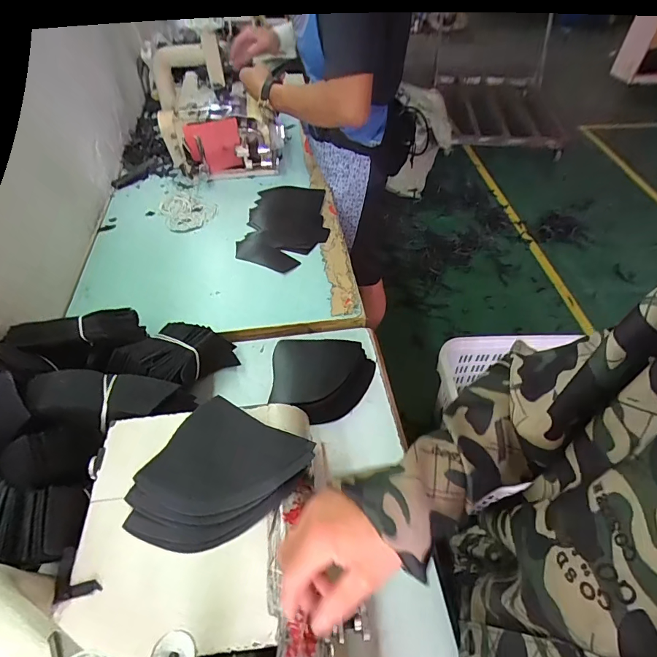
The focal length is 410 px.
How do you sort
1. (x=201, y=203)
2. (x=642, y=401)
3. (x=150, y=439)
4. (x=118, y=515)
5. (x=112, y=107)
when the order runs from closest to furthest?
(x=642, y=401) < (x=118, y=515) < (x=150, y=439) < (x=201, y=203) < (x=112, y=107)

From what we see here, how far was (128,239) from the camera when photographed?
859 mm

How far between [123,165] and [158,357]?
28.23 inches

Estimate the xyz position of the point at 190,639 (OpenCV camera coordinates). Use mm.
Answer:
(-110, 248, 327)

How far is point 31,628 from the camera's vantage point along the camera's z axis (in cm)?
24.2

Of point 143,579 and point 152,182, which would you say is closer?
point 143,579

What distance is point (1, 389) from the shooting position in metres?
0.41

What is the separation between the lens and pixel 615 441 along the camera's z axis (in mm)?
265

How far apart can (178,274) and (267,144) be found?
0.41 m

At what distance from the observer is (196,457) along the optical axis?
16.27 inches

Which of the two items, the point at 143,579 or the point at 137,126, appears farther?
the point at 137,126

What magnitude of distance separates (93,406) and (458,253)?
188.8 cm

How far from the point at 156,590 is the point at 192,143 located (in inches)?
35.54

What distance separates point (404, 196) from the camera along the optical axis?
2368 mm

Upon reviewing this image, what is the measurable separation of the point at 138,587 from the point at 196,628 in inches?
2.51

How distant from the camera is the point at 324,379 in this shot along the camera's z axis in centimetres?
63.2

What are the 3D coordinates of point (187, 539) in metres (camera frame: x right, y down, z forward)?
(-0.126, 0.190, 0.369)

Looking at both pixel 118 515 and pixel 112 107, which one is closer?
pixel 118 515

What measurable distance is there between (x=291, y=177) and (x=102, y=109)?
0.48m

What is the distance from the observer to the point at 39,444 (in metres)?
0.41

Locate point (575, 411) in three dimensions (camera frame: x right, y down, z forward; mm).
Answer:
(173, 58, 288)

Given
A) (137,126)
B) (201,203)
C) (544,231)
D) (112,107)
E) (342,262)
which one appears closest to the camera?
(342,262)

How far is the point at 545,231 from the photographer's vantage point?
2.33 metres
